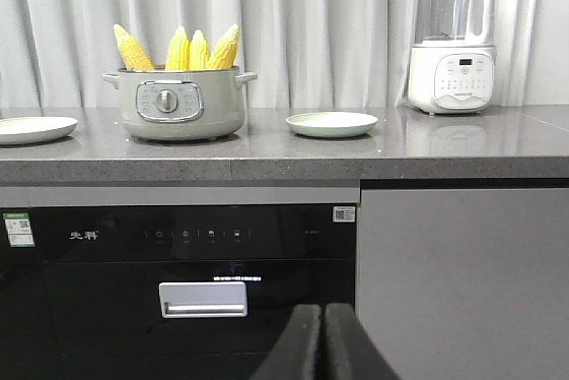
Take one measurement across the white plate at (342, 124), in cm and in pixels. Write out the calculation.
Real size ≈ 17.7 cm
Edge pixels: (288, 124), (374, 124)
Size in the image = 374 − 288 = 86 px
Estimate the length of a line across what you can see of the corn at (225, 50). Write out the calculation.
Real size ≈ 9.3 cm
Edge pixels: (218, 68), (237, 24)
Size in the image = √((237 − 218)² + (68 − 24)²) = 48 px
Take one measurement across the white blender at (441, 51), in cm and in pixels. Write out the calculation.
Real size ≈ 20.4 cm
Edge pixels: (412, 51), (495, 51)
Size in the image = 495 − 412 = 83 px
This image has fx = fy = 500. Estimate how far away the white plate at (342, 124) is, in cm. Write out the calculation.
Distance = focal length × real size / size in the image = 500 × 17.7 / 86 = 102.9 cm
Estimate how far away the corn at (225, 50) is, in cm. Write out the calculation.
Distance = focal length × real size / size in the image = 500 × 9.3 / 48 = 96.9 cm
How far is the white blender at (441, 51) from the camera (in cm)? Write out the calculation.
Distance = focal length × real size / size in the image = 500 × 20.4 / 83 = 122.9 cm
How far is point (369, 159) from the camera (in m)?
0.874
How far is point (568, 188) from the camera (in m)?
0.905
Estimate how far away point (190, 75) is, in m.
0.927
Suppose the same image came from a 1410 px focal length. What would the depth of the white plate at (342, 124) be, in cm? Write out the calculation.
Distance = focal length × real size / size in the image = 1410 × 17.7 / 86 = 290.2 cm
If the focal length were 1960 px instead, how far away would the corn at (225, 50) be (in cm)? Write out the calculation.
Distance = focal length × real size / size in the image = 1960 × 9.3 / 48 = 379.8 cm
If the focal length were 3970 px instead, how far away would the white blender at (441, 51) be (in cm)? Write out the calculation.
Distance = focal length × real size / size in the image = 3970 × 20.4 / 83 = 975.8 cm
